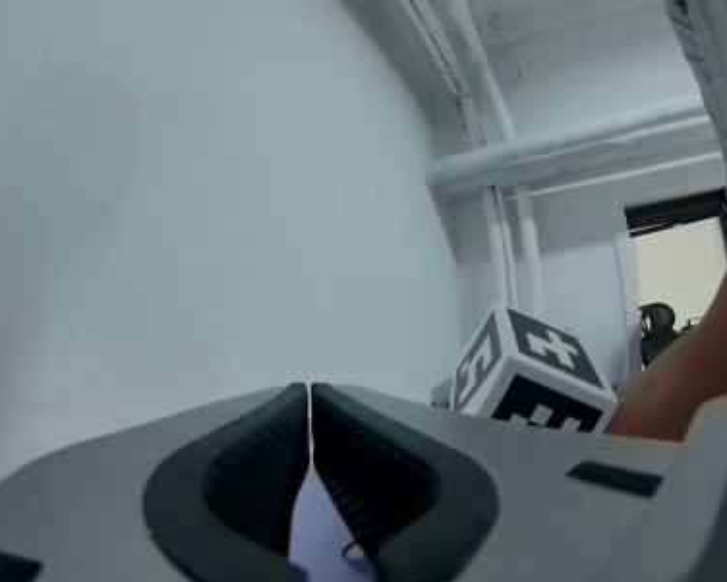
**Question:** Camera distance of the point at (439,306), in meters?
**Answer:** About 1.511 meters

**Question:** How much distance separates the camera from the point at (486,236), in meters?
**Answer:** About 1.846 meters

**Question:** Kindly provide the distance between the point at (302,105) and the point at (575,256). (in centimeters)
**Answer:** About 172.3 centimeters

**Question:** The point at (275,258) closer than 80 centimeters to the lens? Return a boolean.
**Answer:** True

